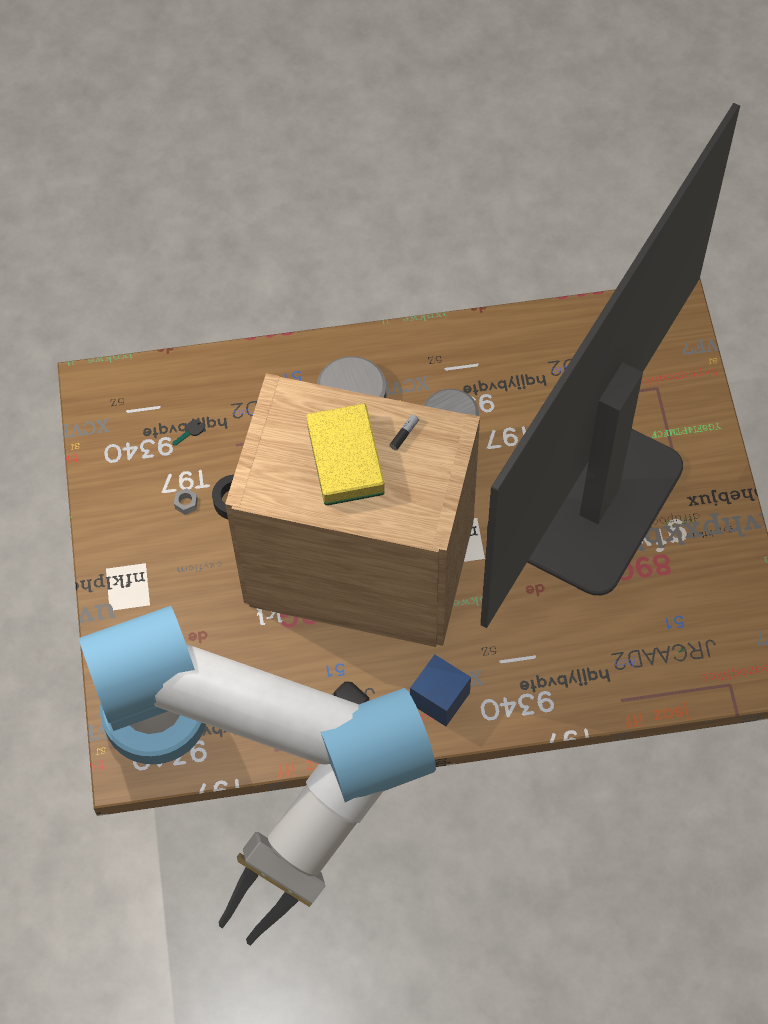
Question: What's the camera depth reading for the sponge near (x=345, y=454), in feet? Just the number.
Answer: 6.7

Question: Give me the range from the camera to the battery near (x=404, y=432). [feet] Just the number.
Answer: 6.8

Question: How far into the scene is the key near (x=191, y=430), counting from the camera, in feet? Just the number.
Answer: 7.8

Question: Can you tell how far the monitor near (x=604, y=418) is from the camera, in feet? Just the number.
Answer: 6.8

Question: What's the distance from my viewpoint to the surface at (x=434, y=412), in feet? Just the number.
Answer: 6.8

Question: Where along the depth axis is the surface at (x=318, y=359), counting from the camera, in feet? Just the number.
Answer: 7.9

Question: What's the depth to the surface at (x=677, y=472), in feet? Just the number.
Answer: 7.6

